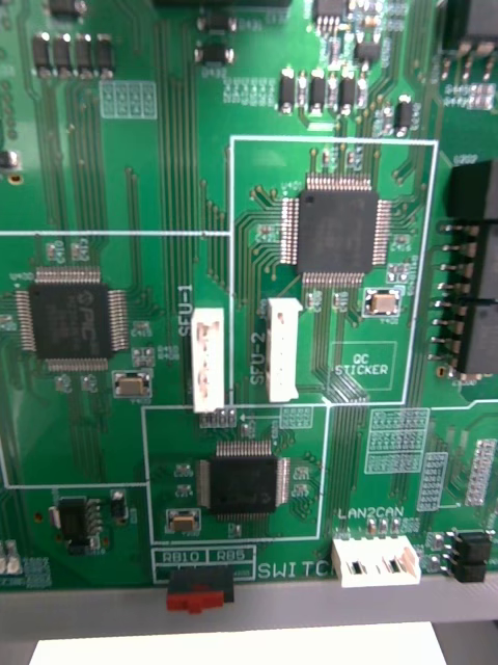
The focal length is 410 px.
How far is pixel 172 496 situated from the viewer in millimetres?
60

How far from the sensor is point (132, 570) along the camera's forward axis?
64mm

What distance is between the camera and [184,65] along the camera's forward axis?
0.044 m

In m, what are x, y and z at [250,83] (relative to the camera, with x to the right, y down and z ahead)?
(0.001, -0.028, 0.045)

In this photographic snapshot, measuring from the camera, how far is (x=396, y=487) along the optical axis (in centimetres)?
6.2

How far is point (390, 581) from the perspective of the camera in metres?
0.060

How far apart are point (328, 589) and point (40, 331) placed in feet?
0.199

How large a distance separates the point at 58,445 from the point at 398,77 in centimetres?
6.3

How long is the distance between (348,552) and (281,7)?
0.238 ft

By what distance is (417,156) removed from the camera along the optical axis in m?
0.048

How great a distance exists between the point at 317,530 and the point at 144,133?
0.061 meters

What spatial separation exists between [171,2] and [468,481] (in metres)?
0.074

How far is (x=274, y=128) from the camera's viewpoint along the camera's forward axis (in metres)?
0.047

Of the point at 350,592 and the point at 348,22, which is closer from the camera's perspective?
the point at 348,22

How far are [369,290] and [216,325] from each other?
2.0 cm

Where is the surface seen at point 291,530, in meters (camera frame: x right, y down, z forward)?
(0.007, 0.031, 0.063)

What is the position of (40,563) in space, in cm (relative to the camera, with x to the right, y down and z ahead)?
(-3.1, 3.6, 6.3)

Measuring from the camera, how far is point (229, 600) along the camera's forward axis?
2.37 inches

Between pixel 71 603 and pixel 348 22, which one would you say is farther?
pixel 71 603

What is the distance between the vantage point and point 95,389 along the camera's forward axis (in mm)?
55
